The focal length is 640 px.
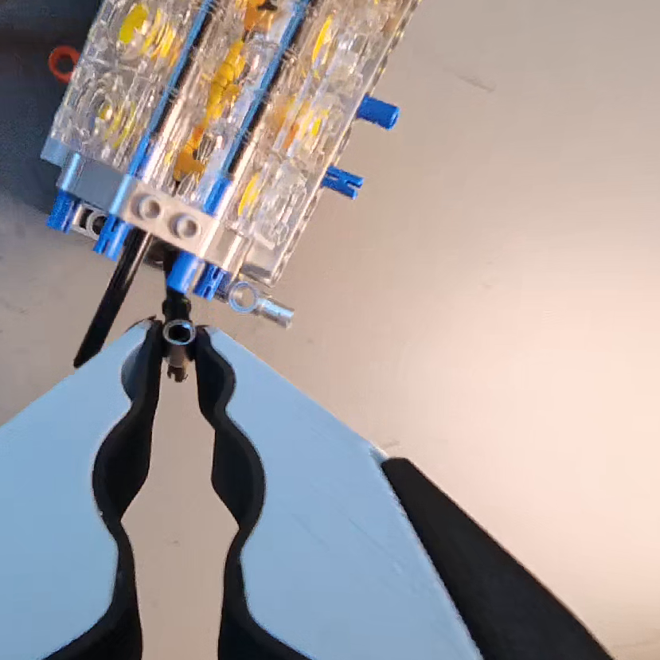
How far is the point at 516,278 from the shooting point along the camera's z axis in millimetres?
220

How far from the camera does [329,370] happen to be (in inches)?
8.10

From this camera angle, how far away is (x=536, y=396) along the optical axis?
0.747 feet

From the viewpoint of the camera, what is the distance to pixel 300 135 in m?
0.13

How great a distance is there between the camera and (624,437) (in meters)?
0.24
